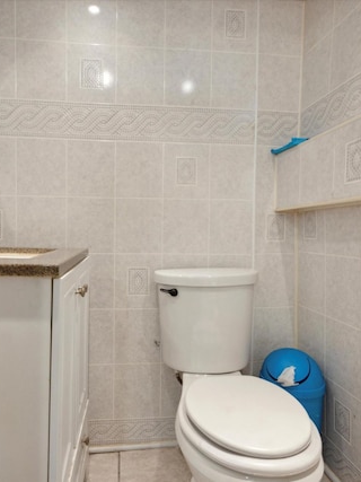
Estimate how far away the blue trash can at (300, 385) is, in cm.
124.5
